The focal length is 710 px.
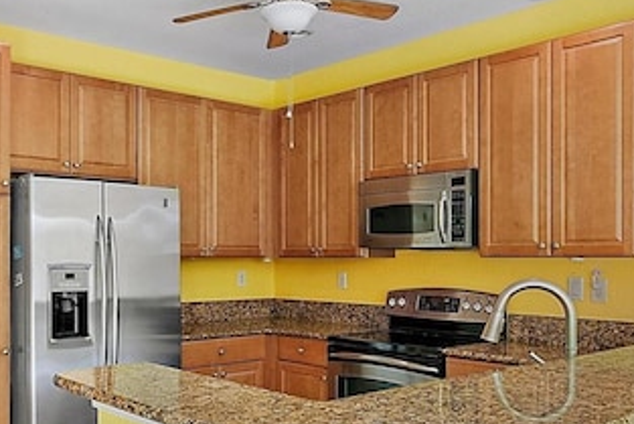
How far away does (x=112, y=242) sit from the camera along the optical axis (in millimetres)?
3482

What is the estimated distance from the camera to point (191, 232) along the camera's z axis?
436 centimetres

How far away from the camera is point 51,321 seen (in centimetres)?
322

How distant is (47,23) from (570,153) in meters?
2.76

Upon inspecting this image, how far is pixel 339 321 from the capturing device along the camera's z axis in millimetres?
4772

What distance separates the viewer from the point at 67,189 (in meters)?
3.33

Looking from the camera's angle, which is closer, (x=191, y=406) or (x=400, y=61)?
(x=191, y=406)

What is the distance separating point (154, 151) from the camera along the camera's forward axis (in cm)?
423

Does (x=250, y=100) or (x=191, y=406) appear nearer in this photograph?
(x=191, y=406)

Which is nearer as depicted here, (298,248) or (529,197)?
(529,197)

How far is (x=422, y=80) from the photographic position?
4.07 m

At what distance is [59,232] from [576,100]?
246 cm

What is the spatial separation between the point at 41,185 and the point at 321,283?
2.26m

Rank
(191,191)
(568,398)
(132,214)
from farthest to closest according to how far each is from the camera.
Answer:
(191,191) → (132,214) → (568,398)

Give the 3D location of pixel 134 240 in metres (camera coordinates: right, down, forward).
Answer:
(-0.95, 0.15, 3.59)

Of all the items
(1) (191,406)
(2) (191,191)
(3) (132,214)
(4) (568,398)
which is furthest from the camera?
(2) (191,191)

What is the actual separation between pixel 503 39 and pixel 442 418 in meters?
3.16

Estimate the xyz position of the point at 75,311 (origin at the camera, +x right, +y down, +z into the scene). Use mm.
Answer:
(-1189, 487, 3321)

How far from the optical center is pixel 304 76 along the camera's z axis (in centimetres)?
510

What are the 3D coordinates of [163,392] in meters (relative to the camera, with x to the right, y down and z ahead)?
(-0.32, 0.37, 1.40)

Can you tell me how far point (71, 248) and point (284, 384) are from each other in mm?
1642

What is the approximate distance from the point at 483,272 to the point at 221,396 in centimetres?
298

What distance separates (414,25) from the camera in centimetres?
418
